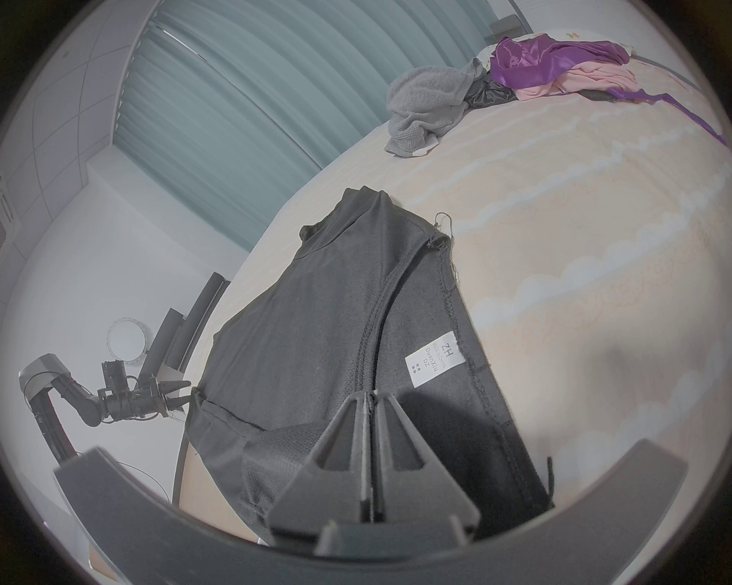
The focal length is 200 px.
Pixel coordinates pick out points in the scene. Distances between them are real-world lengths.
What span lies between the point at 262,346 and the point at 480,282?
0.835ft

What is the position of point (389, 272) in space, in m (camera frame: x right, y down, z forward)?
(0.018, -0.015, 0.153)

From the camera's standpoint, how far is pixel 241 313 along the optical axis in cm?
38.6

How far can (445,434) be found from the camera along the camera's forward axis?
7.6 cm

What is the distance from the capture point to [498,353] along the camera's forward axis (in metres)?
0.083

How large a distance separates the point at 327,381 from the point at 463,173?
0.767ft

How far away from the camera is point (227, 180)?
1.540 m

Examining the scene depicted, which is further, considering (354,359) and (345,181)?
(345,181)

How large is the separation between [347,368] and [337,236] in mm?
180

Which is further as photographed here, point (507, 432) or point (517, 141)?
point (517, 141)

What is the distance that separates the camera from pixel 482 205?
0.137 m

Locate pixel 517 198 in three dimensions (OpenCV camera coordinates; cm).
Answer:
(11.5, -7.1, 11.7)

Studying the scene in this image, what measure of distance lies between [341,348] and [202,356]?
68.7 cm

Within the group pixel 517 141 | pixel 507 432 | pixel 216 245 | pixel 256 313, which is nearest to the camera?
pixel 507 432

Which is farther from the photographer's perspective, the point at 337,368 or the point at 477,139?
the point at 477,139

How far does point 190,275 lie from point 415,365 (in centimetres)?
278.7

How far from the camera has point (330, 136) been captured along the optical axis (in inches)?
47.47

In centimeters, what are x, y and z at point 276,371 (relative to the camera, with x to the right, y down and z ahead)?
(-9.1, 8.1, 18.5)

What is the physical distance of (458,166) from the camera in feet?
0.613

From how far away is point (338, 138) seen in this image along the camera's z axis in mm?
1214

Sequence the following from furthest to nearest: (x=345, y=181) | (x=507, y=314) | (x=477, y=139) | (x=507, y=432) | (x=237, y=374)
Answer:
(x=345, y=181)
(x=237, y=374)
(x=477, y=139)
(x=507, y=314)
(x=507, y=432)

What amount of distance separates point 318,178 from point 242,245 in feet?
6.557

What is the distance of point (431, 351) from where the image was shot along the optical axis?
104 mm
